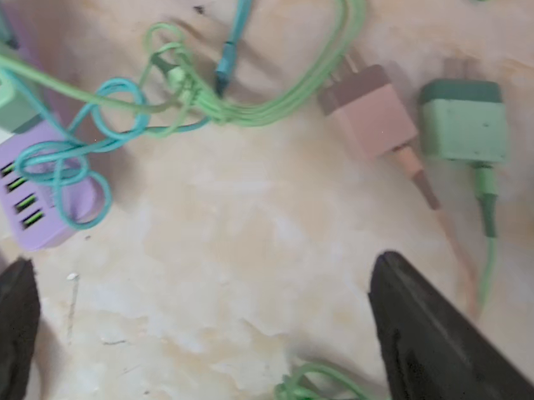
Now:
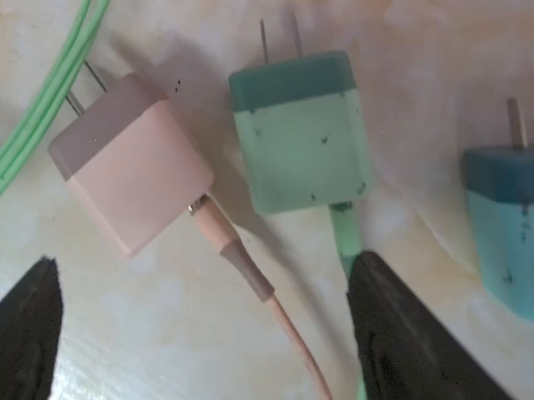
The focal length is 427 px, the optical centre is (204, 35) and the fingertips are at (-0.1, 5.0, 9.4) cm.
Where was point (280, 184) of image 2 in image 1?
[458, 142]
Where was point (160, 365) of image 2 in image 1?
[353, 241]
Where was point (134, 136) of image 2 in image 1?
[378, 97]
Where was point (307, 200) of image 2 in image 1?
[472, 154]
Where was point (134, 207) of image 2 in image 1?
[375, 136]
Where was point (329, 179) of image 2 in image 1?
[486, 146]
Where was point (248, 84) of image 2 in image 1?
[443, 86]
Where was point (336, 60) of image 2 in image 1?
[494, 86]
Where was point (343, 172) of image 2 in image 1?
[495, 144]
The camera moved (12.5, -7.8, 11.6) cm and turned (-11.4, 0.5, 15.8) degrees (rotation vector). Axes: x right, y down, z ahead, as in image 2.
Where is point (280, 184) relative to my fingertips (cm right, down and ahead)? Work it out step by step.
Match in image 1: (458, 142)
Lens distortion: small
Without the rotation = (458, 142) rotated by (11.4, -0.5, -15.8) degrees = (457, -15)
Parallax in y = -15 - 184 = -199 px
Pixels from centre = -15 - 35 = -50 px
Depth = (focal length · move down - pixels from centre · move ahead) / parallax = (427 · (-7.8) - (-50) · 11.6) / (-199) = (-3330.6 - (-580)) / (-199) = -2750.6 / (-199) = 13.8 cm
Right of the camera ≈ 2.5 cm
Down from the camera ≈ 4.5 cm
Offset = (right, down, depth) - fingertips = (2.5, 4.5, 13.8) - (-0.1, 5.0, 9.4) = (2.6, -0.5, 4.4) cm
Between the fingers? no
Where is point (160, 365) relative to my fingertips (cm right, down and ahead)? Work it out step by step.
Match in image 1: (353, 241)
Lens distortion: small
Without the rotation = (353, 241) rotated by (11.4, -0.5, -15.8) degrees = (376, 101)
Parallax in y = 101 - 365 = -264 px
Pixels from centre = 101 - 35 = 66 px
Depth = (focal length · move down - pixels from centre · move ahead) / parallax = (427 · (-7.8) - 66 · 11.6) / (-264) = (-3330.6 - 765.6) / (-264) = -4096.2 / (-264) = 15.5 cm
Right of the camera ≈ -1.6 cm
Down from the camera ≈ 11.3 cm
Offset = (right, down, depth) - fingertips = (-1.6, 11.3, 15.5) - (-0.1, 5.0, 9.4) = (-1.5, 6.3, 6.1) cm
Between the fingers? no
